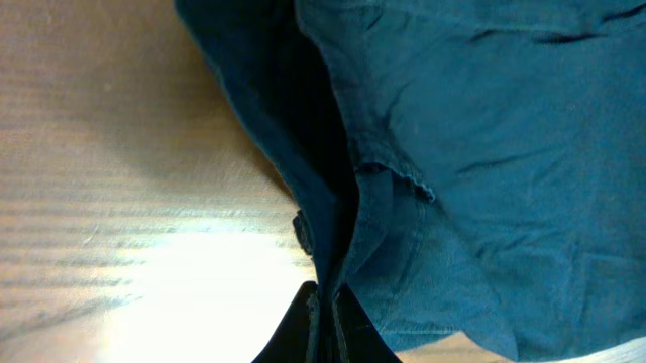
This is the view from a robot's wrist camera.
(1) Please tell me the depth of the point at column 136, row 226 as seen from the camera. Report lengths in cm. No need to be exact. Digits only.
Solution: 16
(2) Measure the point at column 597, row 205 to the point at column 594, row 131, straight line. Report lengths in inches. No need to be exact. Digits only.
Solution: 2
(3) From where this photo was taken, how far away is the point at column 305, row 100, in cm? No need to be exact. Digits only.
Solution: 16
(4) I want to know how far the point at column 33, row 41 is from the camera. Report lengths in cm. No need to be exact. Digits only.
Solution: 14
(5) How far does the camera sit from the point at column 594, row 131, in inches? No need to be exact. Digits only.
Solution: 9
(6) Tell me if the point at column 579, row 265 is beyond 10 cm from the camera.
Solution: yes
